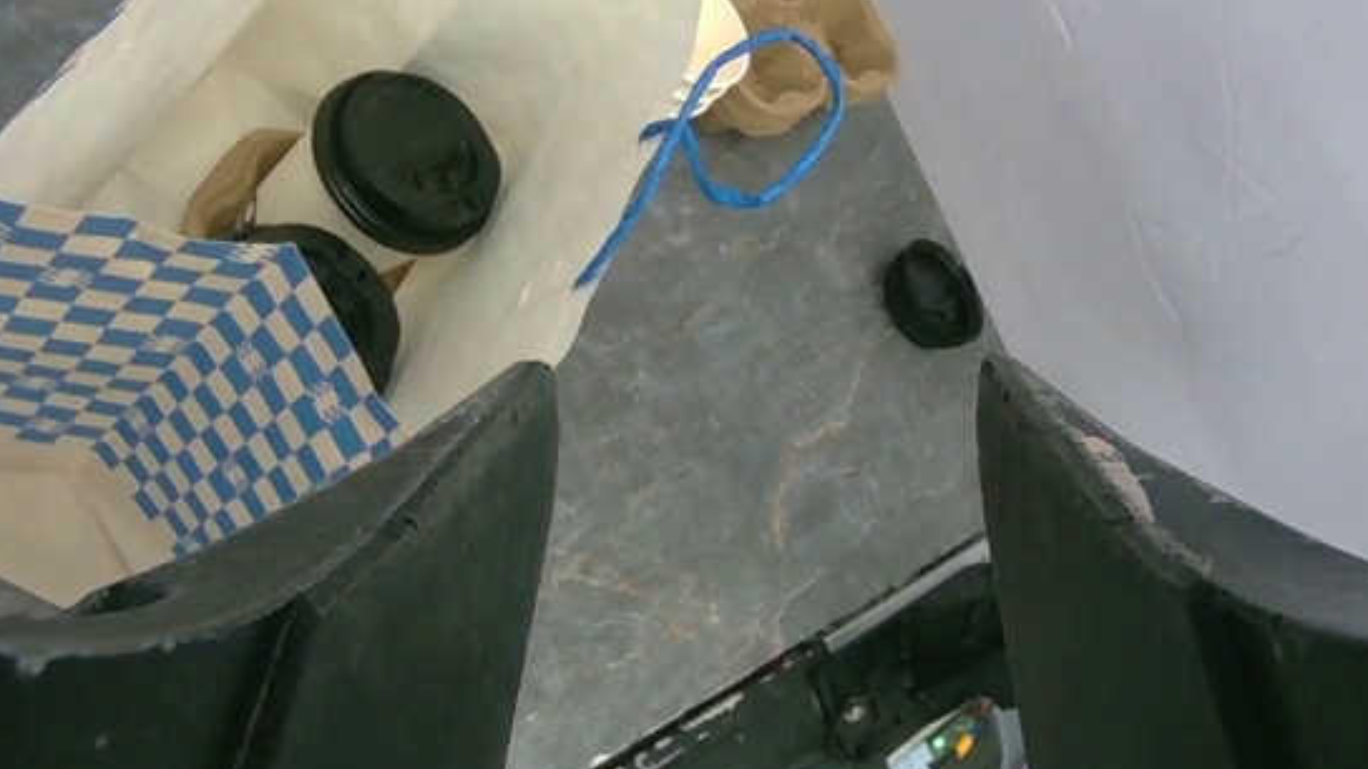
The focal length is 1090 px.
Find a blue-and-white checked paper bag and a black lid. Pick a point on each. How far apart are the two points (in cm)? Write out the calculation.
Blue-and-white checked paper bag: pixel (111, 390), depth: about 34.7 cm
Black lid: pixel (408, 164), depth: about 47.8 cm
Offset across the image: about 9.8 cm
Depth offset = 47.8 - 34.7 = 13.1 cm
Straight-line distance = sqrt(offset across the image^2 + depth offset^2) = sqrt(9.8^2 + 13.1^2) = 16.4 cm
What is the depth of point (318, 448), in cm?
31.2
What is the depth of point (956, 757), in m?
0.725
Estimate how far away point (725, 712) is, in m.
0.628
